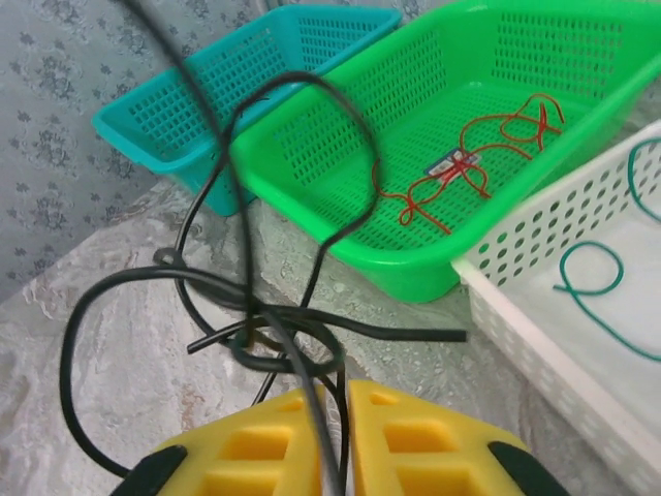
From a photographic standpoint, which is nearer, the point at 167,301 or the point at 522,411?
the point at 522,411

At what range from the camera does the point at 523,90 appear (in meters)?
0.465

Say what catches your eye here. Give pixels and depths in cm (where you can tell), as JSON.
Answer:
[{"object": "green basket", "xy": [434, 264], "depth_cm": 23.2}, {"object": "knotted black cables", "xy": [263, 332]}]

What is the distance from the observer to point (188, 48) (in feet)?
1.972

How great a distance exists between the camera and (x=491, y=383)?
270 mm

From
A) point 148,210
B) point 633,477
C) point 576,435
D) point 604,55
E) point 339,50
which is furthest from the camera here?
point 339,50

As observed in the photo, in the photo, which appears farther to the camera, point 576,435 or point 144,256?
point 144,256

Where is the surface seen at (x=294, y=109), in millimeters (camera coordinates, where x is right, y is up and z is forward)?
(-37, 141, 407)

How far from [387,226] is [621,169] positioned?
18.6cm

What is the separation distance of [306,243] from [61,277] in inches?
12.25

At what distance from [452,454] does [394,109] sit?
461 millimetres

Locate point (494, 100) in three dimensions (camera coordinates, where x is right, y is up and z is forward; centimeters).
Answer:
(19.4, 17.6, 47.8)

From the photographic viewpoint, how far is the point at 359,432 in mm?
68

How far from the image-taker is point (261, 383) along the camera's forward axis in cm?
31.7

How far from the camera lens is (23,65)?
0.465m

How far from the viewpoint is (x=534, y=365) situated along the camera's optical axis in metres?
0.235

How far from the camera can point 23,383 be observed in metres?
0.382

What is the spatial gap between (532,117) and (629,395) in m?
0.305
